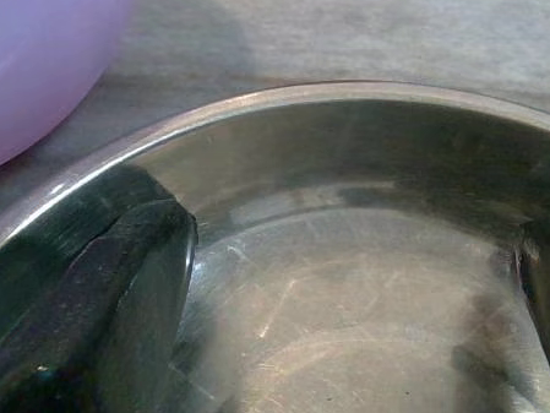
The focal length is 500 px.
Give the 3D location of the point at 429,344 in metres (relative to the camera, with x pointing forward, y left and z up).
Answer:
(0.102, -0.032, -0.029)

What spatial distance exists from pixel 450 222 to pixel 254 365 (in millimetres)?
53

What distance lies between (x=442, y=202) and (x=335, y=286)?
0.031 meters

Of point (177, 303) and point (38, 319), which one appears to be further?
point (177, 303)

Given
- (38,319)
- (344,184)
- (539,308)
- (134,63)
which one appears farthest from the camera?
(134,63)

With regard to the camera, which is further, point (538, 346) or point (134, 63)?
point (134, 63)

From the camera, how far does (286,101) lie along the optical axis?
0.101m

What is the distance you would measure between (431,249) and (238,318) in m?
0.045

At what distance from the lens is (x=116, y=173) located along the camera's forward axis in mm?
96

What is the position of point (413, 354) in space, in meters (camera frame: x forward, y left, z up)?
(0.101, -0.028, -0.030)

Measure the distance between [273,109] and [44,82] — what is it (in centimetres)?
5.1

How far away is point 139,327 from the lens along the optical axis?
7.3 cm

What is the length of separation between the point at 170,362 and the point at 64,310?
0.041 meters

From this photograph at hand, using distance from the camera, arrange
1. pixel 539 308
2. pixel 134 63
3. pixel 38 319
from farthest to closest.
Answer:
pixel 134 63 > pixel 539 308 > pixel 38 319

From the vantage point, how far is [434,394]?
97 millimetres

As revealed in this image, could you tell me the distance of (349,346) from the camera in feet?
0.338

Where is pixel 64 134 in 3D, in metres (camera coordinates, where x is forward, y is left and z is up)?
(0.138, 0.057, 0.020)

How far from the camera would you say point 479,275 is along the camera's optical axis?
0.108 metres

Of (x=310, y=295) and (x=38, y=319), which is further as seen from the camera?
(x=310, y=295)

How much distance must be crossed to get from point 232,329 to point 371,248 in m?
0.035

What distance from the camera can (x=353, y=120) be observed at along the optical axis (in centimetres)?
10.4

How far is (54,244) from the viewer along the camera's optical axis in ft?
0.304

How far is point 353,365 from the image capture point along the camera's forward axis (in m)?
0.101
